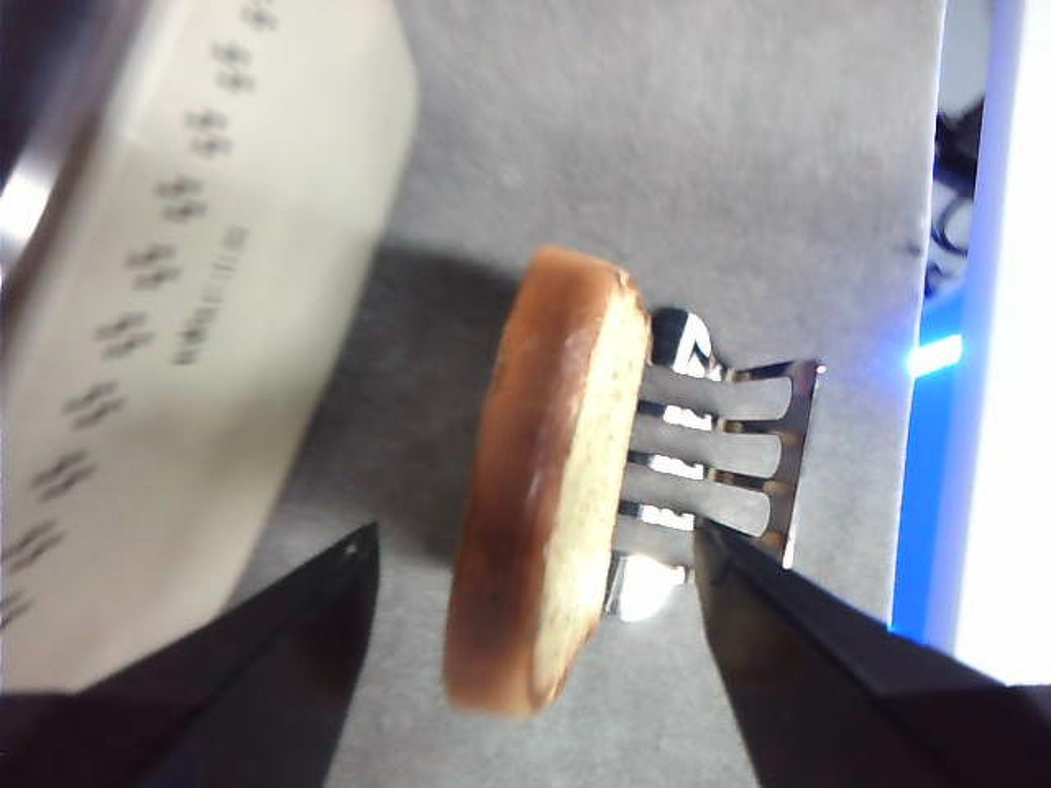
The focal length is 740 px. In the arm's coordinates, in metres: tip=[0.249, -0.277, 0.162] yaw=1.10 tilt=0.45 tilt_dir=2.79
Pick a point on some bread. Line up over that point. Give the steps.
Bread: pixel (575, 345)
Going straight down, the gripper lands at: (548, 561)
Error right in the image ≈ 0.005 m
Error up in the image ≈ 0.041 m
Image right, in the arm's axes = (cos(yaw), sin(yaw)) = (cos(1.10), sin(1.10)) = (0.454, 0.891)
Image up, in the arm's axes = (-sin(yaw), cos(yaw)) = (-0.891, 0.454)
Move = error right × image right + error up × image up = 0.005 × (0.454, 0.891) + 0.041 × (-0.891, 0.454) = (-0.034, 0.023) m
Target = tip + move = (0.249, -0.277) + (-0.034, 0.023) = (0.215, -0.254) m
Distance to move = √((-0.034)² + 0.023²) = 0.041 m
Already lined up (within 0.02 m)? 0.041 ≥ 0.02, so no
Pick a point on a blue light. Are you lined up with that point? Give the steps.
Blue light: pixel (922, 365)
Going straight down, the gripper lands at: (548, 561)
Error right in the image ≈ 0.136 m
Error up in the image ≈ 0.053 m
Image right, in the arm's axes = (cos(yaw), sin(yaw)) = (cos(1.10), sin(1.10)) = (0.454, 0.891)
Image up, in the arm's axes = (-sin(yaw), cos(yaw)) = (-0.891, 0.454)
Move = error right × image right + error up × image up = 0.136 × (0.454, 0.891) + 0.053 × (-0.891, 0.454) = (0.015, 0.145) m
Target = tip + move = (0.249, -0.277) + (0.015, 0.145) = (0.264, -0.132) m
Distance to move = √(0.015² + 0.145²) = 0.146 m
Lined up (within 0.02 m)? 0.146 ≥ 0.02, so no
